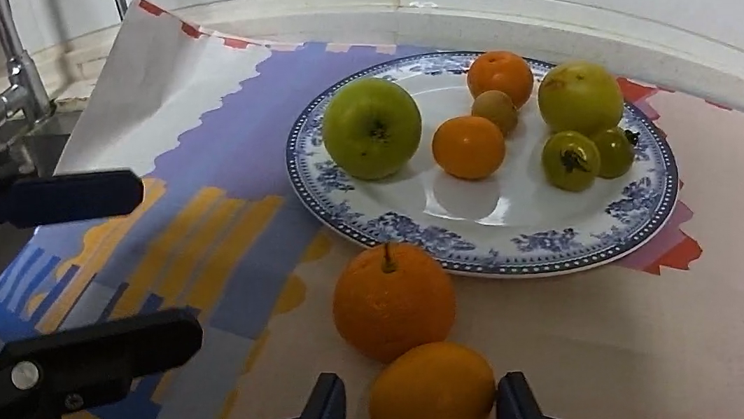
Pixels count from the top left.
Is the green apple at (369, 125) small enough across to fit a 10 cm opening? True or false?
=> True
What is the distance between the larger orange at (392, 298) and the blue-patterned plate at (509, 223), measured point to point?
=> 8.3 cm
How far into the scene is the green apple at (369, 125), counting from the camera?
=> 18.8 cm
